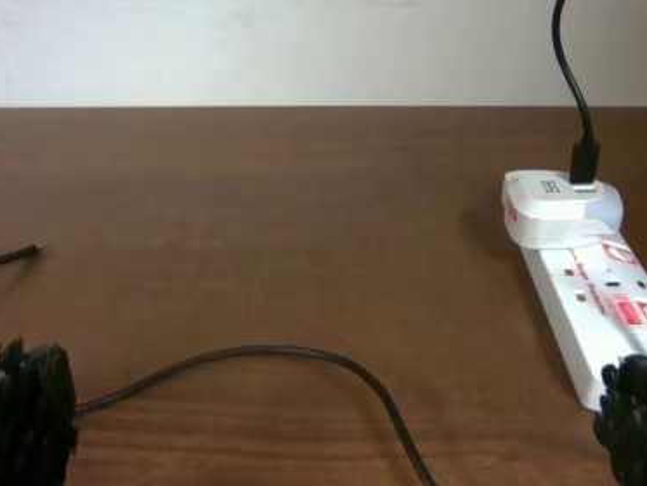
Operator: How far ahead of your fingertips is the socket at (604, 294), counting only the way the gripper faces?
Robot: 0.195 meters
Operator: Does the socket at (604, 294) lie on the left-hand or right-hand side of the gripper?
Robot: right
